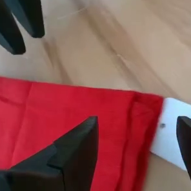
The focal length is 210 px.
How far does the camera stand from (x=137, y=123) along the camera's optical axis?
133 mm

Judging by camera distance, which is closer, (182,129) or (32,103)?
(182,129)

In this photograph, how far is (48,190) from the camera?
50mm

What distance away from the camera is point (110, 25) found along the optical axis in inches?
6.59

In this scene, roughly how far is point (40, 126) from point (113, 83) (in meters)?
0.07

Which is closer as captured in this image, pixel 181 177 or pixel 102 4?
pixel 181 177

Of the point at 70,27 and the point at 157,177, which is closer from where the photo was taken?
the point at 157,177

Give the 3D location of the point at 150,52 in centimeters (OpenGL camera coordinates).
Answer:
(3.8, 3.0, -14.1)

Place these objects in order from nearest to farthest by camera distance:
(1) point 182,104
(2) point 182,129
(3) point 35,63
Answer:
(2) point 182,129
(1) point 182,104
(3) point 35,63

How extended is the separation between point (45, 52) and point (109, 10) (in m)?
0.07

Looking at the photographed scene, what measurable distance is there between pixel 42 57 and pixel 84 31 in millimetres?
50

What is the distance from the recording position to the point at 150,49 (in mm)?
142

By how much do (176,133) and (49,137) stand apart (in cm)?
9.9

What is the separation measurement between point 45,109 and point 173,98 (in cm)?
10.6

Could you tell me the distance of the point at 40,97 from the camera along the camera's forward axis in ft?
0.61

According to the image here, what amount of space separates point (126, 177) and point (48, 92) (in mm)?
97

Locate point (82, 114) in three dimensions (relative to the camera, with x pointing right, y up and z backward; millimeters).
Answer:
(-9, -14, -158)

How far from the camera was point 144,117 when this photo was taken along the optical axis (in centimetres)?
13.1

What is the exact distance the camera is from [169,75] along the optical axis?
12.9 cm

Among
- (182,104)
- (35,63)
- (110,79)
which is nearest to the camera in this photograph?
(182,104)

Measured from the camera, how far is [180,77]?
12.5 cm

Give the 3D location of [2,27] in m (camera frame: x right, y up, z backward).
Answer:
(-0.064, 0.048, -0.153)

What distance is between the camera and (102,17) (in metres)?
0.17
